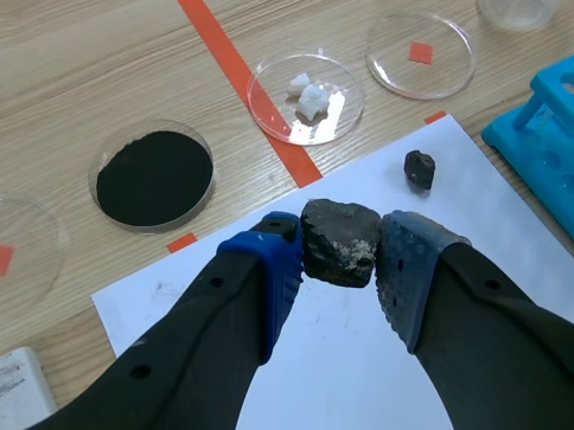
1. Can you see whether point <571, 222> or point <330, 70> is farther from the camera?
point <330, 70>
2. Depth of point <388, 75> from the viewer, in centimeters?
39.0 cm
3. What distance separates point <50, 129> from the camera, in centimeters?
36.9 cm
